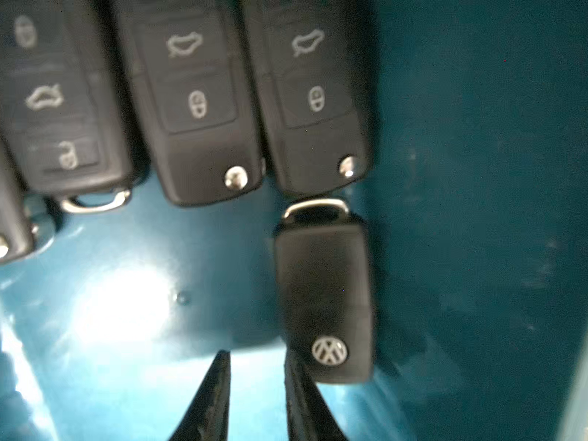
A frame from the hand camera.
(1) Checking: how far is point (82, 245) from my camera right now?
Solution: 7.9 centimeters
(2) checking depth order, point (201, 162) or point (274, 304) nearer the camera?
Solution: point (201, 162)
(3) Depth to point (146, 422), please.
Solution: 10.2 centimeters
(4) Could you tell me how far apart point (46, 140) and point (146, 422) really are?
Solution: 11.4 centimeters
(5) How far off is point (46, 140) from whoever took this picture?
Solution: 5.7 centimeters
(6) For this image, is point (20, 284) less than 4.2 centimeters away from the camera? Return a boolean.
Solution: false
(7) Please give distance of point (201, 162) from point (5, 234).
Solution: 5.8 centimeters
